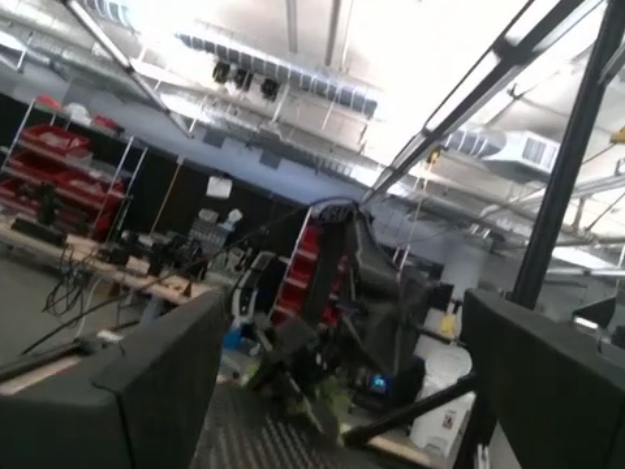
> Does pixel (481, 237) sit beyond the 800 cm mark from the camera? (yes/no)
no
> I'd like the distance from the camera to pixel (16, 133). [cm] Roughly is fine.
I'd say 487 cm.
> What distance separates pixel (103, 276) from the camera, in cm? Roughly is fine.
It's 202 cm away.
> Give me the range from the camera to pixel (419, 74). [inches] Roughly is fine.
Somewhere near 140 in.
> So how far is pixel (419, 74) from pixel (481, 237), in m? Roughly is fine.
It's about 2.64 m.
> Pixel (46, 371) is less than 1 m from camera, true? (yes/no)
yes
